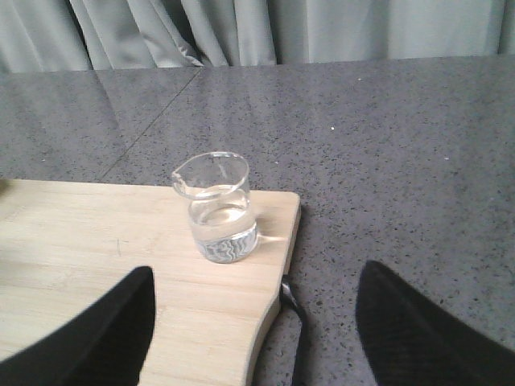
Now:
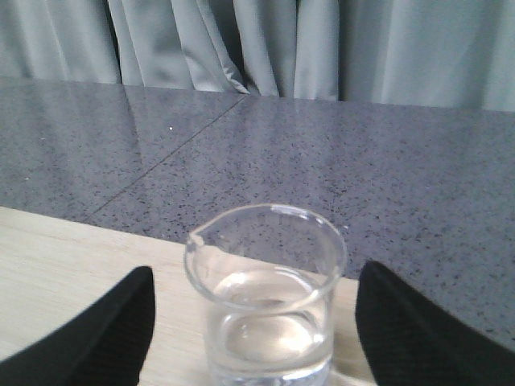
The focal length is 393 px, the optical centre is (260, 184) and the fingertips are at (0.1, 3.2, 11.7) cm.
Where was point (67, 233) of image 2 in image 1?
[91, 190]
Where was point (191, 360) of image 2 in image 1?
[185, 242]
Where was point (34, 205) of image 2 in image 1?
[57, 178]
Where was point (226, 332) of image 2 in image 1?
[201, 220]
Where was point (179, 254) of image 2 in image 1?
[169, 192]
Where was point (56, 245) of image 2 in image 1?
[88, 199]
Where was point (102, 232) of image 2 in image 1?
[115, 186]
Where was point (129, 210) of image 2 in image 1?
[128, 171]
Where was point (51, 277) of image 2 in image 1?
[91, 216]
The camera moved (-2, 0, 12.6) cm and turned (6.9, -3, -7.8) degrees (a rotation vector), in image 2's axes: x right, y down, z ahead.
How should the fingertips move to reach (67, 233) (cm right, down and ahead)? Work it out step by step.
Same point in image 1: (91, 190)
Lens distortion: small
With the camera's turn undone = (91, 190) rotated by (-6.9, 3, 7.8) degrees = (112, 216)
Parallax in x = 112 - 67 = 45 px
Pixels from centre = 112 - 260 = -148 px
Depth = (focal length * move right - pixels from centre * move ahead) / parallax = (393 * (-2) - (-148) * 12.6) / 45 = (-786 - (-1864.8)) / 45 = 1078.8 / 45 = 24.0 cm
Right of the camera = (x - centre x) * depth / focal length = (67 - 260) * 24.0 / 393 = -11.8 cm
Down from the camera = (y - centre y) * depth / focal length = (233 - 184) * 24.0 / 393 = 3.0 cm
Offset = (right, down, depth) - fingertips = (-11.8, 3.0, 24.0) - (0.1, 3.2, 11.7) = (-11.9, -0.2, 12.3) cm
Would the fingertips close on that exact spot? no
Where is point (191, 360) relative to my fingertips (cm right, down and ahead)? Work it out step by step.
Same point in image 1: (185, 242)
Lens distortion: small
With the camera's turn undone = (185, 242) rotated by (-6.9, 3, 7.8) degrees = (194, 281)
Parallax in y = 281 - 360 = -79 px
Pixels from centre = 281 - 184 = 97 px
Depth = (focal length * move down - pixels from centre * move ahead) / parallax = (393 * 0 - 97 * 12.6) / (-79) = (0 - 1222.2) / (-79) = -1222.2 / (-79) = 15.5 cm
Right of the camera = (x - centre x) * depth / focal length = (191 - 260) * 15.5 / 393 = -2.7 cm
Down from the camera = (y - centre y) * depth / focal length = (360 - 184) * 15.5 / 393 = 6.9 cm
Offset = (right, down, depth) - fingertips = (-2.7, 6.9, 15.5) - (0.1, 3.2, 11.7) = (-2.8, 3.7, 3.8) cm
Would the fingertips close on that exact spot? no
